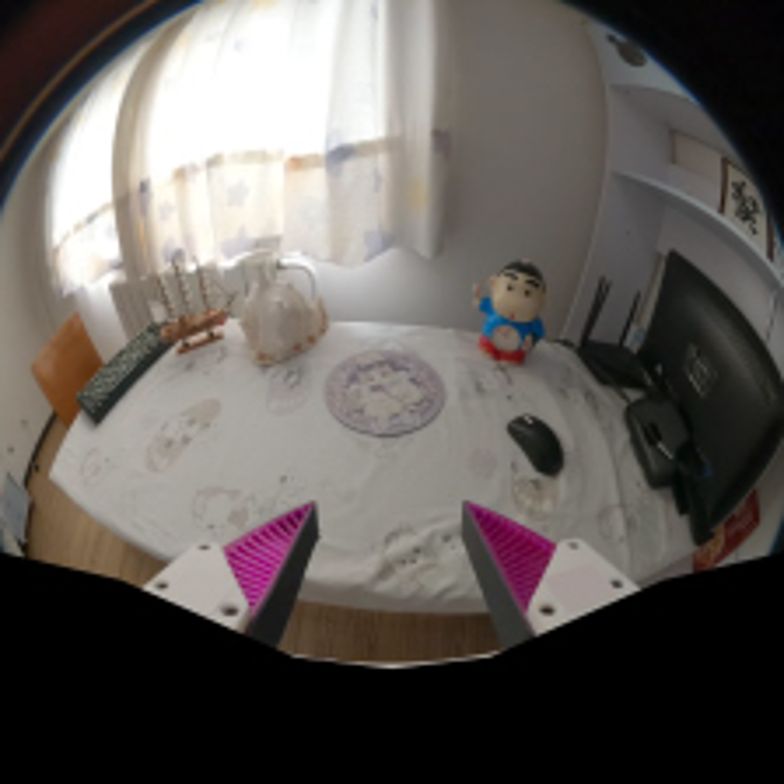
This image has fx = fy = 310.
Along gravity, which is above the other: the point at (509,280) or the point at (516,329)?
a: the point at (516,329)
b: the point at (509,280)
b

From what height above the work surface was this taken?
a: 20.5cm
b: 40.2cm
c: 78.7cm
b

